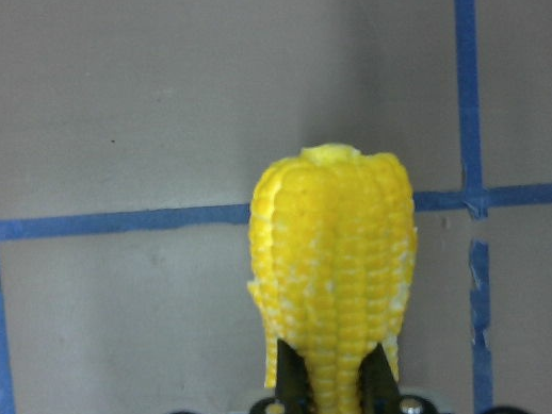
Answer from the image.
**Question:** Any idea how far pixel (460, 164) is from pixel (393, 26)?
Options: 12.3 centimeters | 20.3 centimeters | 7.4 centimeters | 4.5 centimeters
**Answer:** 7.4 centimeters

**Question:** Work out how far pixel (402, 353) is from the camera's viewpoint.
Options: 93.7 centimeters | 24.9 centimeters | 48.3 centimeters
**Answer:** 24.9 centimeters

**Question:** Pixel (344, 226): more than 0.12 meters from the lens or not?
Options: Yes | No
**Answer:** Yes

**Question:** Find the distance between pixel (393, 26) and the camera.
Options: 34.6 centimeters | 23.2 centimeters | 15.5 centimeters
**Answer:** 23.2 centimeters

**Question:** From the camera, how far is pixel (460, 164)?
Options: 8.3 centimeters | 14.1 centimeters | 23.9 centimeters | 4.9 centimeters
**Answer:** 23.9 centimeters

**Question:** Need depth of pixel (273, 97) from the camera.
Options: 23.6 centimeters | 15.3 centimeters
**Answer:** 23.6 centimeters

